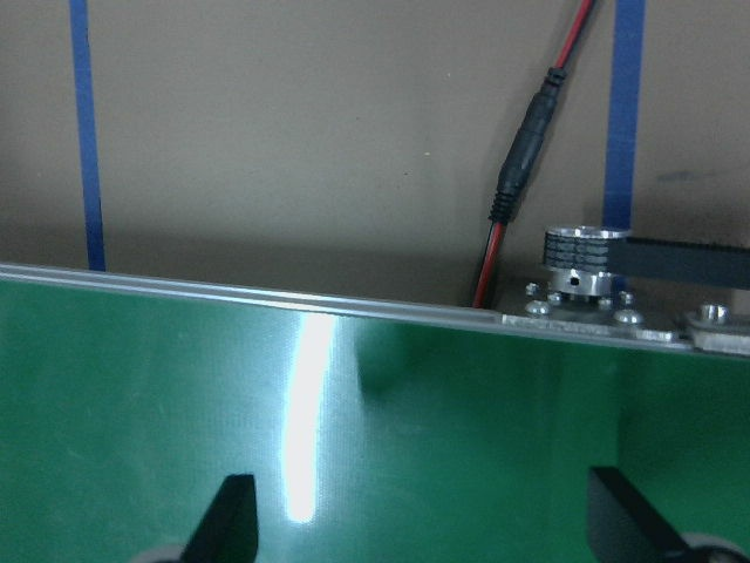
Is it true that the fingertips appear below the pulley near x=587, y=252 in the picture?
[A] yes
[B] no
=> A
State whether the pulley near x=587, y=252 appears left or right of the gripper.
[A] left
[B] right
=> B
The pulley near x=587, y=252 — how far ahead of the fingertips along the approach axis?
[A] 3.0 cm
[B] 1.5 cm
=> B
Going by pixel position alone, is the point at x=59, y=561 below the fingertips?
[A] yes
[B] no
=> A
